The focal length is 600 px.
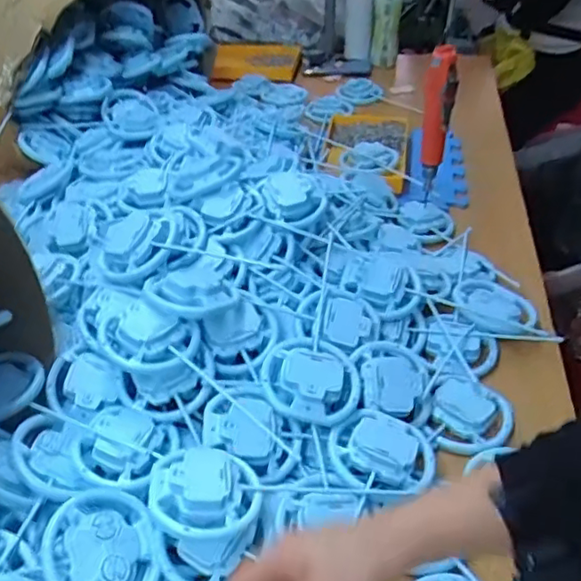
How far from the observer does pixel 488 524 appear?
386mm

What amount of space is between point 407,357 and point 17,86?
795 mm

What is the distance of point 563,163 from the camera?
7.879 ft

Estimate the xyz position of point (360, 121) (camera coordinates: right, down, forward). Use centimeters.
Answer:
(15.1, -36.7, 133.0)

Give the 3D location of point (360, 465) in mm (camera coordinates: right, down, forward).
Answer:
(68, 172, 591)

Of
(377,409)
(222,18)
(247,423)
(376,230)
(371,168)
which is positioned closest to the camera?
(247,423)

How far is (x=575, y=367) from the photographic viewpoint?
1.127m

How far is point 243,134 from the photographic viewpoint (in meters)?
1.094

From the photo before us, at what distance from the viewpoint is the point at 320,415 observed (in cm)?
61.8

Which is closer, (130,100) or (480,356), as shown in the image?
(480,356)

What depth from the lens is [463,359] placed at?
750 mm

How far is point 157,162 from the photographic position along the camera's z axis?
96.5cm

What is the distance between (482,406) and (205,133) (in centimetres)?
55.8

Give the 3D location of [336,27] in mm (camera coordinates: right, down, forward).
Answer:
(124, -720, 1673)

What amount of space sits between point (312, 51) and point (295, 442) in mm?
1415

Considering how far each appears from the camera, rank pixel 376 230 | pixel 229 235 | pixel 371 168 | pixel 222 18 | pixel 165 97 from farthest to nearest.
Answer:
pixel 222 18 > pixel 165 97 > pixel 371 168 > pixel 376 230 > pixel 229 235

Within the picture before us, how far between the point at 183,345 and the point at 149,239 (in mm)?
130

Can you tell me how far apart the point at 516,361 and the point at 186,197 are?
0.477m

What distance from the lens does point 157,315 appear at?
2.046ft

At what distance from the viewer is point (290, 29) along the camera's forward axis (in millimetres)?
1878

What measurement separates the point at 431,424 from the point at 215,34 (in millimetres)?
1466

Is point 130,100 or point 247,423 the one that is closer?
point 247,423
